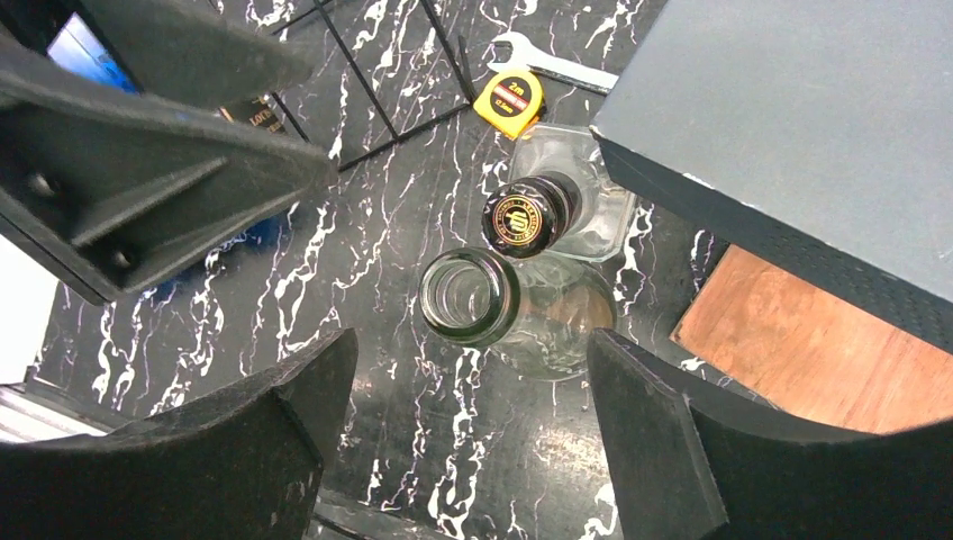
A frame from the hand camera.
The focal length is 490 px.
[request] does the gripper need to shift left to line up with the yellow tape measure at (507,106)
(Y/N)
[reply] N.
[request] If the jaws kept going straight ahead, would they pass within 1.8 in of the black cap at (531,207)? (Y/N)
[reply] Y.
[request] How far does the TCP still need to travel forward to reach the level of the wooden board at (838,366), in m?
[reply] ~0.091 m.
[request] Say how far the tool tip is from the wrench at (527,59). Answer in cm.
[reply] ~38.8 cm.
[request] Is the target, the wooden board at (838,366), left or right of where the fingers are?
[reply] Right.
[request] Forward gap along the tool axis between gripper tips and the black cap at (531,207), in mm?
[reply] ~48 mm.
